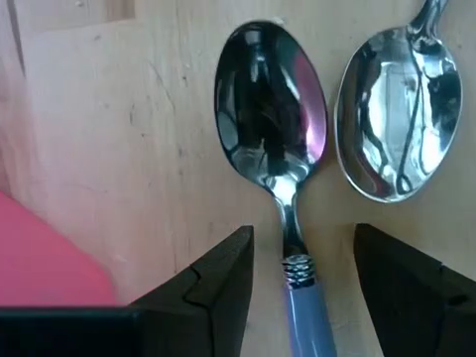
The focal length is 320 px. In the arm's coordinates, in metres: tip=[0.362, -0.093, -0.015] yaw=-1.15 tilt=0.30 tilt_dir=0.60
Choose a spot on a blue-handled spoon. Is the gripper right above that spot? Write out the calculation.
Blue-handled spoon: at (272, 110)
Going straight down, the gripper lands at: (306, 237)
Offset right in the image ≈ -0.011 m
Offset up in the image ≈ 0.041 m
Image right, in the arm's axes = (cos(yaw), sin(yaw)) = (cos(-1.15), sin(-1.15)) = (0.408, -0.913)
Image up, in the arm's axes = (-sin(yaw), cos(yaw)) = (0.913, 0.408)
Move = offset right · image right + offset up · image up = -0.011 · (0.408, -0.913) + 0.041 · (0.913, 0.408) = (0.033, 0.027) m
New position = tip + move = (0.362, -0.093) + (0.033, 0.027) = (0.395, -0.066) m
Distance to move = √(0.033² + 0.027²) = 0.043 m
Lined up (within 0.02 m)? 0.043 ≥ 0.02, so no
